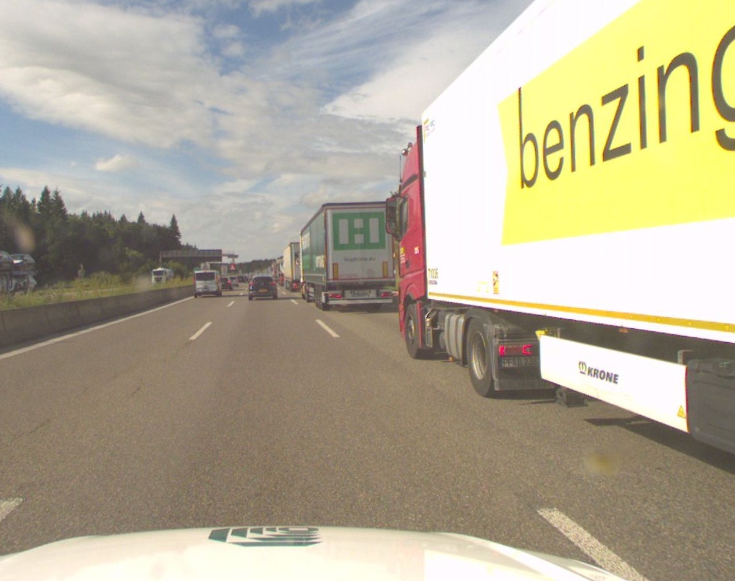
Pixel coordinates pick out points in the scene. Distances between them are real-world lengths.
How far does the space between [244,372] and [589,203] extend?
6.41 m

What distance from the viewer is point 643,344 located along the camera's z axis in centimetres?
668

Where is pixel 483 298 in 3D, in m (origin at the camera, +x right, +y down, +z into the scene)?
(1.33, 0.09, 8.47)

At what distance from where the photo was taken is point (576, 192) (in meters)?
5.79

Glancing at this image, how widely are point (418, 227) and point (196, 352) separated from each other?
5.19 meters

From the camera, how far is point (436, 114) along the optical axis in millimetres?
9917

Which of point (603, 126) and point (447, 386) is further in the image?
point (447, 386)

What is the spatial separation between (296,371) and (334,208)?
1470 cm

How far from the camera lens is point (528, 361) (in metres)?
8.08

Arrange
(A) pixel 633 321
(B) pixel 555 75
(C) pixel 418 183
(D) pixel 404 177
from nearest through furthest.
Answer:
(A) pixel 633 321 → (B) pixel 555 75 → (C) pixel 418 183 → (D) pixel 404 177

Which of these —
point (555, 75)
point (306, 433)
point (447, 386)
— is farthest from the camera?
point (447, 386)

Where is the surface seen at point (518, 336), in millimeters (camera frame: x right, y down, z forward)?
(1633, 502, 7991)

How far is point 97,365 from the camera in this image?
1125 cm

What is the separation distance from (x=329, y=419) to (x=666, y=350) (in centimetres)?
324

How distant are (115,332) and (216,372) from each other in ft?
30.9

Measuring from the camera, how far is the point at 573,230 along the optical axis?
5891 millimetres

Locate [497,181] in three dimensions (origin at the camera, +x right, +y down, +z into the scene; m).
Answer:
(1.34, -1.16, 7.53)

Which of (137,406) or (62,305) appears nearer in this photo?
(137,406)

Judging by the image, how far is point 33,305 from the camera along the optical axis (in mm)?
18828

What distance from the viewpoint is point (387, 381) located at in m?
9.51

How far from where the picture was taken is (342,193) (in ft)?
80.0

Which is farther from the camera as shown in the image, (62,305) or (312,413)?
(62,305)

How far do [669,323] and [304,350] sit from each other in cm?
944
